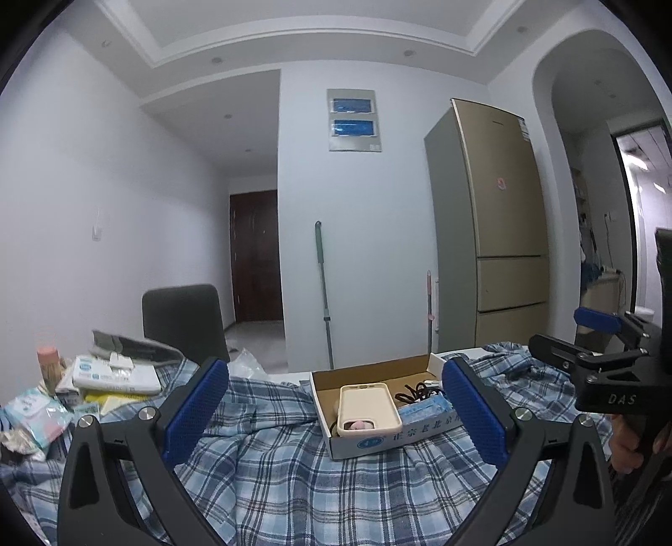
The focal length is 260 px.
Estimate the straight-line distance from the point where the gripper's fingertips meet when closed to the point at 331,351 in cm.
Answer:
143.9

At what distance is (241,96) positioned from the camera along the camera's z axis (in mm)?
1681

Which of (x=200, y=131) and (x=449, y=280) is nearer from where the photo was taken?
(x=449, y=280)

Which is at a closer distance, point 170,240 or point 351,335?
point 351,335

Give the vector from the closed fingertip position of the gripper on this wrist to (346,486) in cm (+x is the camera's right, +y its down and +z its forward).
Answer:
(1.1, 18.0, 8.2)

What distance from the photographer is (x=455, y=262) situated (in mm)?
1272

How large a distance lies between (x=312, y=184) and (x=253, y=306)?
120.65 inches

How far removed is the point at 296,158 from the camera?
1437 mm

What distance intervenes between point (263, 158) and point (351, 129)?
2.307 metres

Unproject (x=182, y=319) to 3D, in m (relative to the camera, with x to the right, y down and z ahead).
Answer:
(-0.624, 0.147, 0.909)

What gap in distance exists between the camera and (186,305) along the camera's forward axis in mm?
921

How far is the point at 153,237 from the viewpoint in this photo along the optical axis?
1.884 metres

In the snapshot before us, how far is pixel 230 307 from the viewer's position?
12.882ft

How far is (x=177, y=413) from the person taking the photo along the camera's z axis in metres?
0.069

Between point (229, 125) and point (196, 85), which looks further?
point (229, 125)

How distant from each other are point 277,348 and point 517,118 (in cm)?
310.0

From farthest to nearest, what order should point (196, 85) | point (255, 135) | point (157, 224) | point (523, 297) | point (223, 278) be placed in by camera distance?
point (223, 278)
point (255, 135)
point (157, 224)
point (196, 85)
point (523, 297)

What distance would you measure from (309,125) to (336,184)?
447 millimetres

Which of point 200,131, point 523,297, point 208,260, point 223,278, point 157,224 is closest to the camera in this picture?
point 523,297

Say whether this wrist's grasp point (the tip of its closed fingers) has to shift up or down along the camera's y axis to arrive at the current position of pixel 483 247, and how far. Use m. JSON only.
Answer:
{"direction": "up", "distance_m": 0.199}

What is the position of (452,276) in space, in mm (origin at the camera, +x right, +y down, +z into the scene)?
(647, -37, 1325)

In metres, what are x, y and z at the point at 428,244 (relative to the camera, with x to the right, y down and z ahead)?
(0.571, -0.244, 1.514)

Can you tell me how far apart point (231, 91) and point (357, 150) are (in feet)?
4.143

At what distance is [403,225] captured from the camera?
1.500 meters

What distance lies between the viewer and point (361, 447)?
0.850ft

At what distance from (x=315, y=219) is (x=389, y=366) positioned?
3.823 ft

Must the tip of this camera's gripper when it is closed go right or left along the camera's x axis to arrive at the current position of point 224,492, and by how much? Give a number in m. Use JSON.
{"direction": "left", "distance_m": 0.108}
